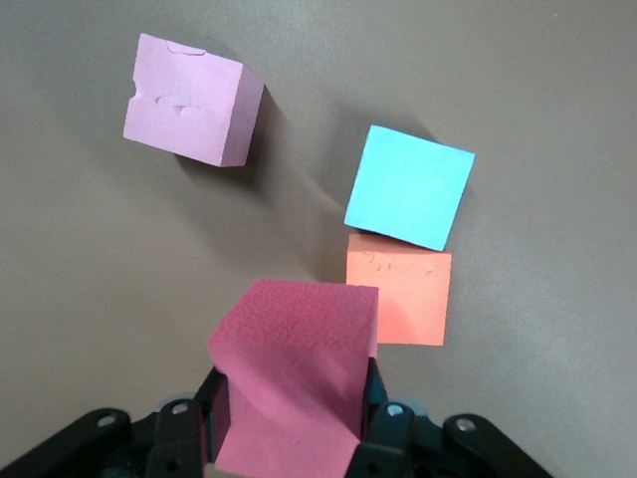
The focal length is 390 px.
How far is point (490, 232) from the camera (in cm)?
28.1
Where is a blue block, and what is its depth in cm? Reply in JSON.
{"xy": [410, 187], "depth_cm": 22.2}
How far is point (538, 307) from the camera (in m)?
0.29
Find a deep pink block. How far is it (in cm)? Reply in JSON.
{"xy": [294, 363], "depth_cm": 13.0}
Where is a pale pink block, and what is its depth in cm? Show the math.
Position in the image: (189, 99)
Endpoints: (177, 153), (206, 52)
Apparent span = √((206 − 177)² + (153 − 52)²) = 105 px
Real span ≈ 6.0 cm
Depth = focal length × real span / apparent span = 390 × 6.0 / 105 = 22.3 cm
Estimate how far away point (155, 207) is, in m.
0.30
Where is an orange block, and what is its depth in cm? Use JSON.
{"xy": [398, 299], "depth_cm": 23.6}
